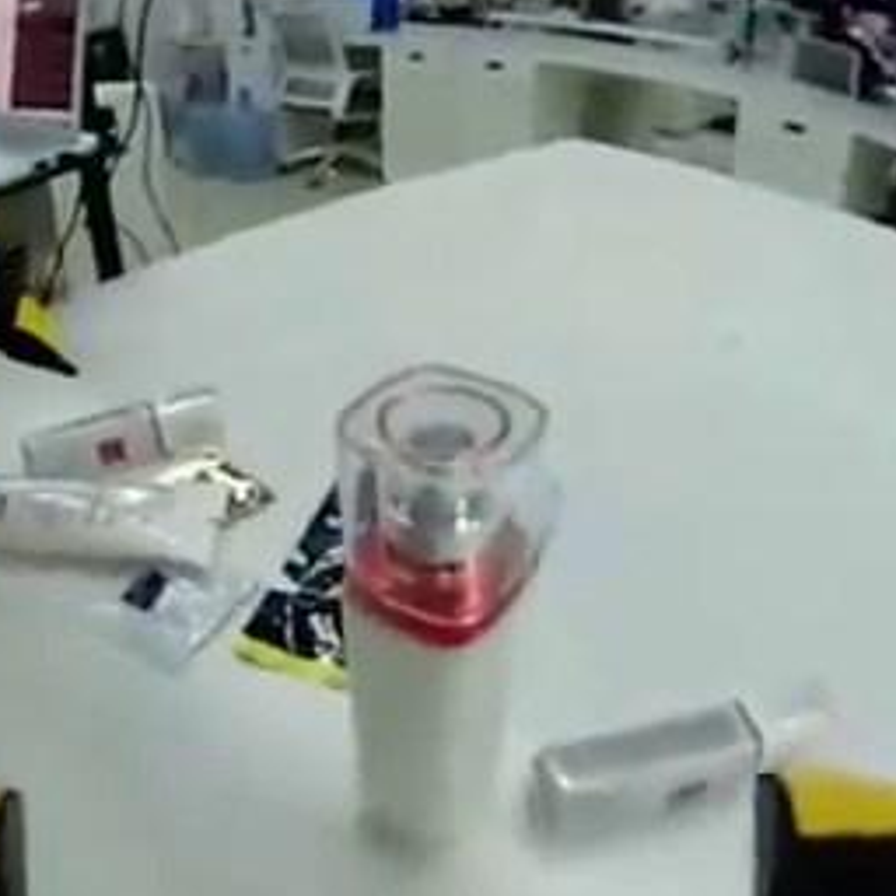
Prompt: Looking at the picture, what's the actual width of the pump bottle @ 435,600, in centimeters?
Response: 4.1

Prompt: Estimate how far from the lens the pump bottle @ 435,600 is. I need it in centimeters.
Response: 16.2

